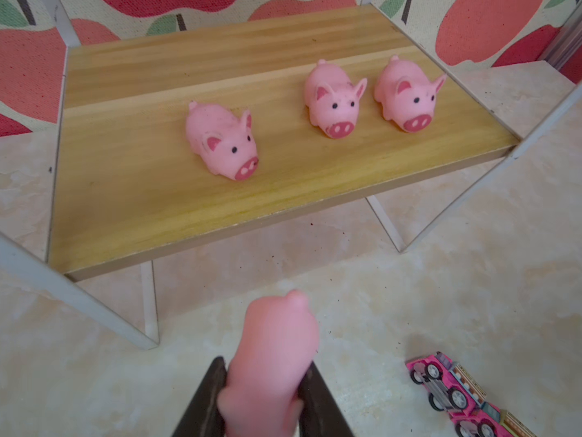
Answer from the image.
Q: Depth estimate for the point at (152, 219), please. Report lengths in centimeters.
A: 14.0 cm
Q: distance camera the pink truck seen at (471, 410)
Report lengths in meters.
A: 0.241 m
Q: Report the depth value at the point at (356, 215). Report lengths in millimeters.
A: 353 mm
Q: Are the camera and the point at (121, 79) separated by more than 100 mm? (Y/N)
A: Y
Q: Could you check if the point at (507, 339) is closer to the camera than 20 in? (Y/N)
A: Y
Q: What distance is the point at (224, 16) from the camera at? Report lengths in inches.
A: 14.0 in
